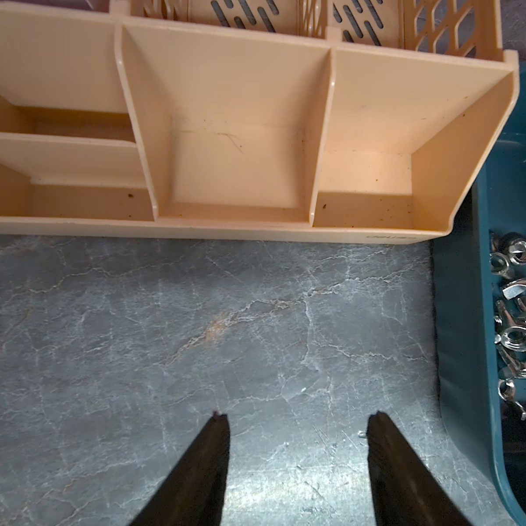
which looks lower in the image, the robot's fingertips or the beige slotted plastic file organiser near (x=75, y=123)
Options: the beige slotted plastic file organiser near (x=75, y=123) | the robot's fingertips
the robot's fingertips
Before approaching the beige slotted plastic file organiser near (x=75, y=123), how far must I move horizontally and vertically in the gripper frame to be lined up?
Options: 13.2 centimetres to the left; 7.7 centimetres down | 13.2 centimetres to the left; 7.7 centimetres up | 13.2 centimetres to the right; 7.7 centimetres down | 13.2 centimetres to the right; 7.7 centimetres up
13.2 centimetres to the left; 7.7 centimetres up
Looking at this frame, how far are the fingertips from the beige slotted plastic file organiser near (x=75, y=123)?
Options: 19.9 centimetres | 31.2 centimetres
19.9 centimetres
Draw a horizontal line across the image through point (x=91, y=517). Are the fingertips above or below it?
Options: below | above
above
